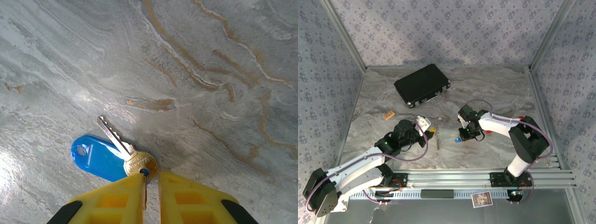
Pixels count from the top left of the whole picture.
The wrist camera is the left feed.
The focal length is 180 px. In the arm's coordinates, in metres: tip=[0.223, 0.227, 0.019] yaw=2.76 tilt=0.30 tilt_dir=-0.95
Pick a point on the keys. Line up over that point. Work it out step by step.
Keys: pixel (116, 137)
Going straight down, the gripper lands at: (153, 176)
Gap right in the image ≈ -0.020 m
Gap up in the image ≈ 0.020 m
Image right, in the arm's axes = (cos(yaw), sin(yaw)) = (cos(2.76), sin(2.76)) = (-0.928, 0.372)
Image up, in the arm's axes = (-sin(yaw), cos(yaw)) = (-0.372, -0.928)
Move = gap right · image right + gap up · image up = -0.020 · (-0.928, 0.372) + 0.020 · (-0.372, -0.928) = (0.011, -0.026) m
New position = tip + move = (0.223, 0.227) + (0.011, -0.026) = (0.234, 0.201) m
Distance to move = √(0.011² + (-0.026)²) = 0.028 m
Lined up before moving (within 0.02 m)? 0.028 ≥ 0.02, so no
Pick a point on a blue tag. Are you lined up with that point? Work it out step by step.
Blue tag: pixel (95, 156)
Going straight down, the gripper lands at: (153, 176)
Gap right in the image ≈ -0.033 m
Gap up in the image ≈ 0.009 m
Image right, in the arm's axes = (cos(yaw), sin(yaw)) = (cos(2.76), sin(2.76)) = (-0.928, 0.372)
Image up, in the arm's axes = (-sin(yaw), cos(yaw)) = (-0.372, -0.928)
Move = gap right · image right + gap up · image up = -0.033 · (-0.928, 0.372) + 0.009 · (-0.372, -0.928) = (0.027, -0.021) m
New position = tip + move = (0.223, 0.227) + (0.027, -0.021) = (0.250, 0.206) m
Distance to move = √(0.027² + (-0.021)²) = 0.034 m
Lined up (within 0.02 m)? 0.034 ≥ 0.02, so no
